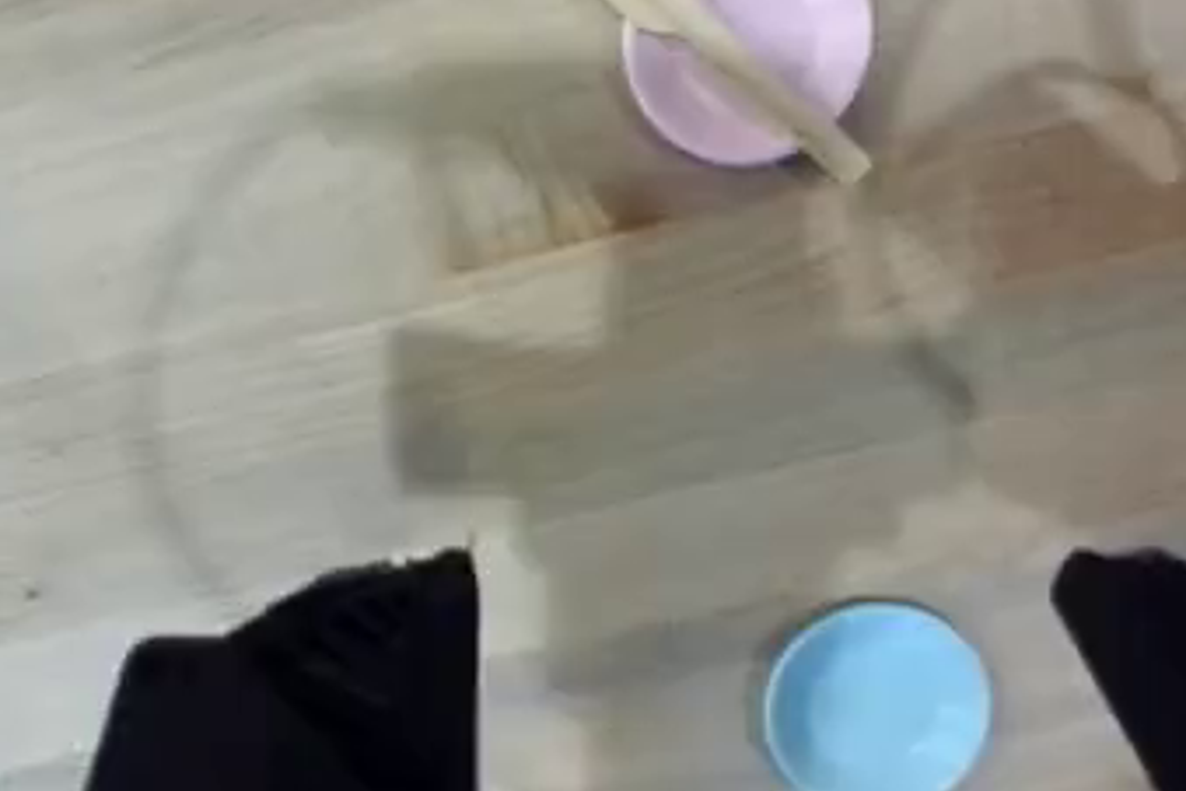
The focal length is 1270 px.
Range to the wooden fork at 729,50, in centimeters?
Depth: 41.2 cm.
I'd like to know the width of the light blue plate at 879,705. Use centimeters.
Best guess: 8.1 cm.
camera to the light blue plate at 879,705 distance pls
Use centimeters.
That's 45.6 cm.
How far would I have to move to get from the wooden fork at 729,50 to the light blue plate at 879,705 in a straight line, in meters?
~0.232 m
